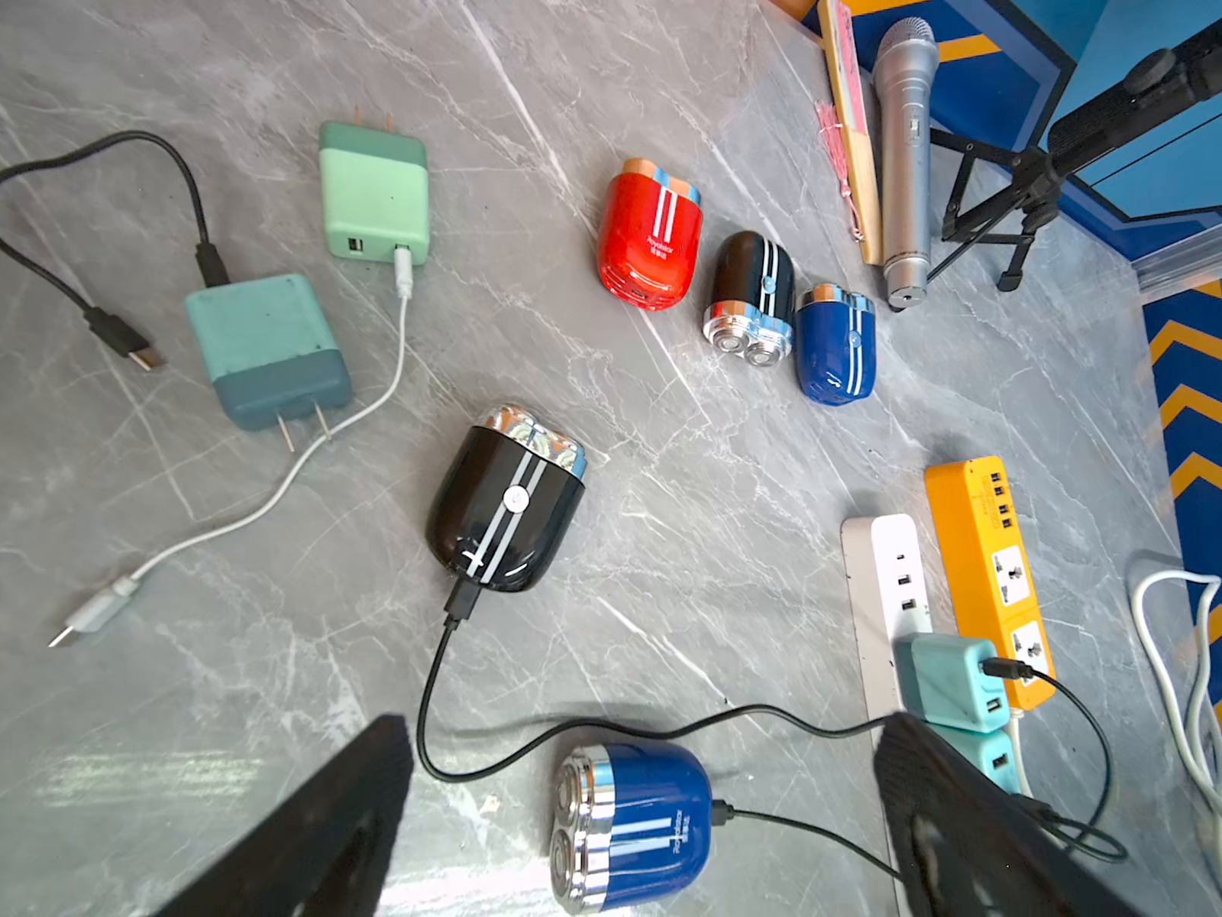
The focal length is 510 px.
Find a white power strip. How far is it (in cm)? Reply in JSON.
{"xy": [884, 588], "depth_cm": 30.9}
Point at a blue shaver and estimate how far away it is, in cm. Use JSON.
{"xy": [630, 825], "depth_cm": 20.8}
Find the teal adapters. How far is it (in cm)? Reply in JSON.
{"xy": [951, 684], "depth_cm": 27.0}
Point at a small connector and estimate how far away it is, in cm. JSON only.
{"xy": [463, 601], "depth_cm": 20.9}
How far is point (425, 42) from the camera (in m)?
0.265
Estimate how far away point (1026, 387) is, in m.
0.471
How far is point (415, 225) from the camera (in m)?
0.221
